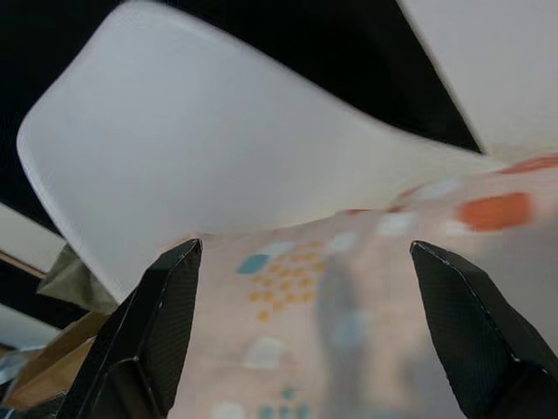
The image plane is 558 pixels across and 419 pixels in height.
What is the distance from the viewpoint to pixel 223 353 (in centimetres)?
20.4

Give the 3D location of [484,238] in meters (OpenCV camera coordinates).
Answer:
(0.086, 0.014, 0.147)

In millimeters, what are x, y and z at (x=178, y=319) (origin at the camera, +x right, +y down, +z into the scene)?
(-25, 28, 87)

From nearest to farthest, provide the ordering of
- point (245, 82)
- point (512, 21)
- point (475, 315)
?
point (475, 315)
point (512, 21)
point (245, 82)

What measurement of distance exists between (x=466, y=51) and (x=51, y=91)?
0.51 m

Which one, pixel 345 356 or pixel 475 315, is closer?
pixel 475 315

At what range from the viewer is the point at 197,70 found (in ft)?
1.45

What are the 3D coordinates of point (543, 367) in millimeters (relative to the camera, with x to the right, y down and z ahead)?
(49, 30, 65)

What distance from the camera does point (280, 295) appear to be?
0.663 ft

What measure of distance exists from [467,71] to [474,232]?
26.3 centimetres

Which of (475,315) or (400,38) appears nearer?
(475,315)

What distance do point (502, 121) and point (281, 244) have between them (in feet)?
0.96

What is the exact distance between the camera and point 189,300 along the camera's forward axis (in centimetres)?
9.8

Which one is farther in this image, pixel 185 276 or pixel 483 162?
pixel 483 162

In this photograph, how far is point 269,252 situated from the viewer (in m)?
0.25

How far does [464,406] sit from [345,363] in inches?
2.75

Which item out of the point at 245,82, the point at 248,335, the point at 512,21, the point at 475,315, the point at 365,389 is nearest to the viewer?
the point at 475,315

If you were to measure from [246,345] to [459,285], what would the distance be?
0.452 ft

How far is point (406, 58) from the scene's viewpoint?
0.36 m

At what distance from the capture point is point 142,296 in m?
0.08

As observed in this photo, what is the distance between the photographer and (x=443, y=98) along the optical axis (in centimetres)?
37.4

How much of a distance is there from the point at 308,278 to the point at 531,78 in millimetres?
311

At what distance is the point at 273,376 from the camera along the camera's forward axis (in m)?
0.17
